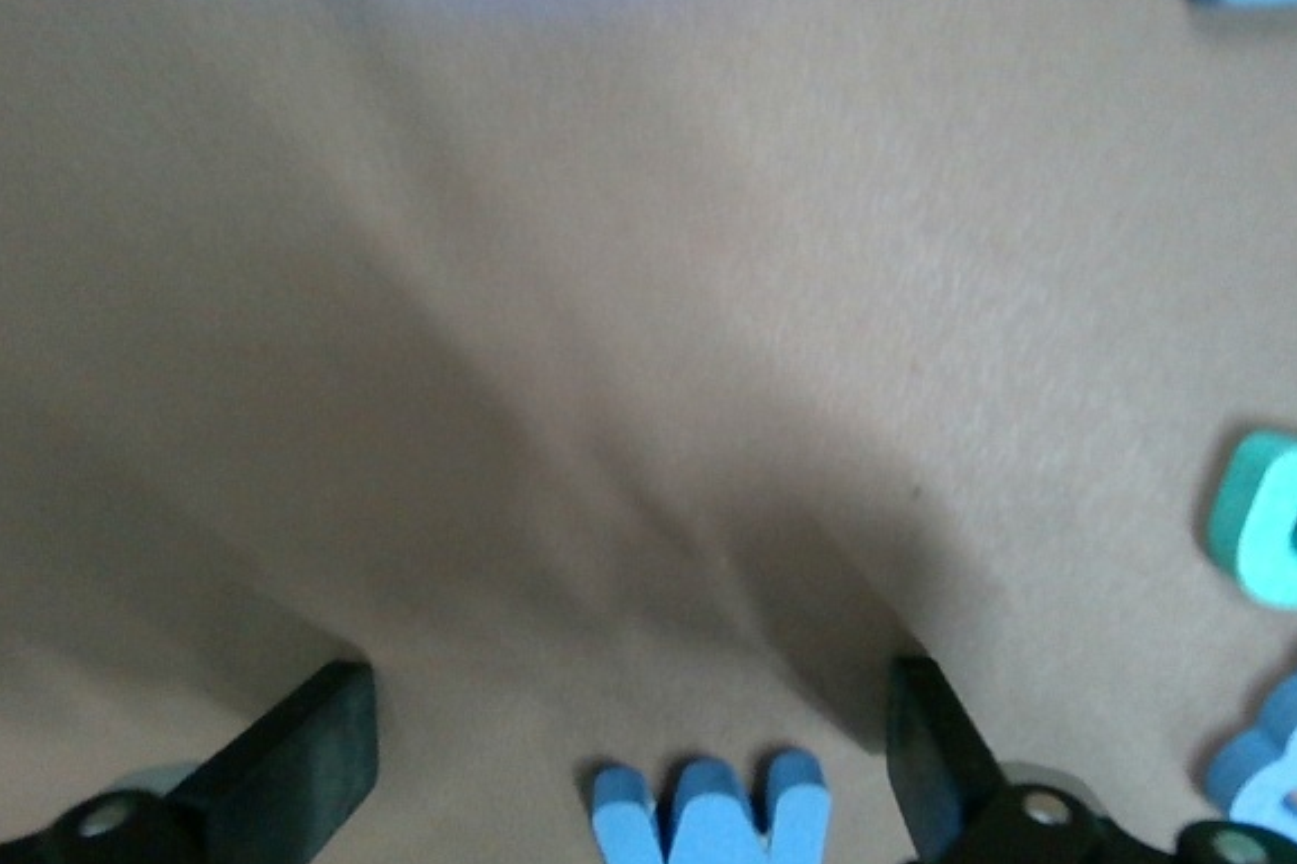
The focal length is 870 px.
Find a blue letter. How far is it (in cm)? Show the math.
Location: (712, 833)
Opposite edges: (593, 825), (826, 825)
Size in the image = 826 - 593 = 233 px
Real size ~ 3.8 cm
Depth = focal length * real size / size in the image = 870 * 3.8 / 233 = 14.2 cm
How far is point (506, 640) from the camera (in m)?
0.14
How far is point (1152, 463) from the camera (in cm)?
13.3
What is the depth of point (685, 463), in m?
0.13
